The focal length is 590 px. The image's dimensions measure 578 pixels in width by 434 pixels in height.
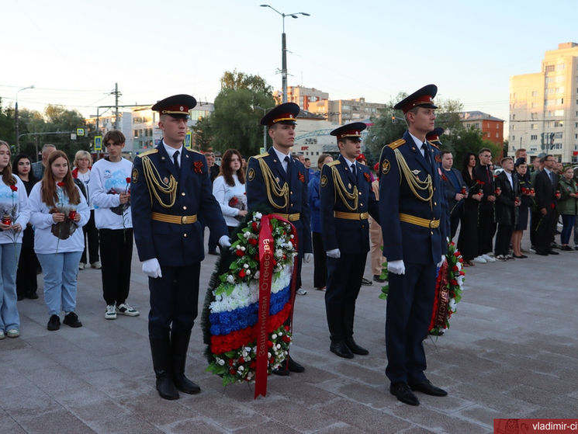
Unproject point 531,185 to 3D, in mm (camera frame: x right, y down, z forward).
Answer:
(5211, -683, 12589)

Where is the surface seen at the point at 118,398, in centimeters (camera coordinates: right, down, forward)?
(-126, 134, 432)

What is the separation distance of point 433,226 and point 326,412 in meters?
1.61

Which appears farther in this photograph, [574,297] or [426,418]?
[574,297]

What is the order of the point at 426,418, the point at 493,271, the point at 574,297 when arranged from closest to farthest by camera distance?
the point at 426,418
the point at 574,297
the point at 493,271

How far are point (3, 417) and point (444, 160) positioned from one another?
8.06 m

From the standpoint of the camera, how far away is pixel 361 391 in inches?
176

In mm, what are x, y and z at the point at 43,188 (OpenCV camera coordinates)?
(-2735, -320, 6541)

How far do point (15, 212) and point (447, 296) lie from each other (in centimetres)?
450

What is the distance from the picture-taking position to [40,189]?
21.6ft

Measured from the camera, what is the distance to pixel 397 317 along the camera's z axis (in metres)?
4.50

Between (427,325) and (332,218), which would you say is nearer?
(427,325)

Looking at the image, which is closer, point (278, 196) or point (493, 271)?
point (278, 196)

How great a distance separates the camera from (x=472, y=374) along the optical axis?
16.1 ft

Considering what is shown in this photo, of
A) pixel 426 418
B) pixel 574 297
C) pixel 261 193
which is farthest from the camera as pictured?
pixel 574 297

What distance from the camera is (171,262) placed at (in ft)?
14.4

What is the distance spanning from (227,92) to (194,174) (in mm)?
63600

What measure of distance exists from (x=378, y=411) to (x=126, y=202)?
387cm

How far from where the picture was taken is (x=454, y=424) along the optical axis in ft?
12.7

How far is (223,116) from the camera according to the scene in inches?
2522

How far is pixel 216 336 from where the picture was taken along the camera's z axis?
4.31 meters

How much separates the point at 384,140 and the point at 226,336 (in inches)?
2459

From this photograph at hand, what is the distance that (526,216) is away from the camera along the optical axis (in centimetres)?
1195
